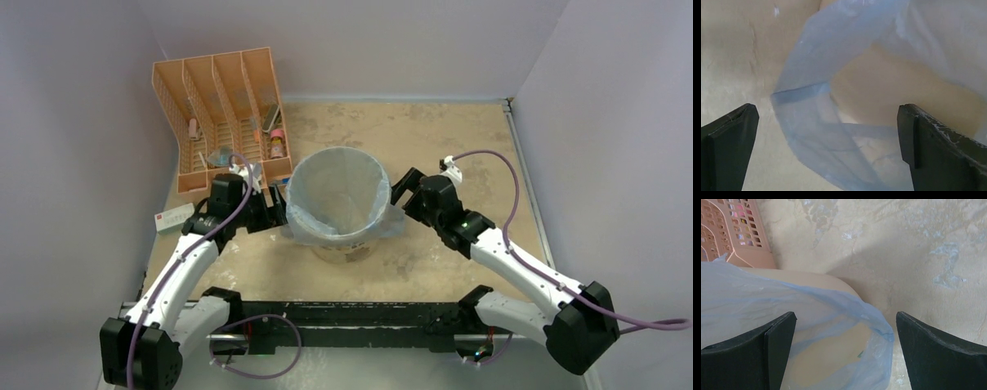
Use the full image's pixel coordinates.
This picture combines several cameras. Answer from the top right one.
How far in the gripper's pointing direction does the bag located at x=826, y=125 lie beyond the fingertips?
(A) 3.0 inches (B) 1.9 inches
B

Give me the side offset to the bag located at x=826, y=125, measured from the fingertips.
left by 0.4 inches

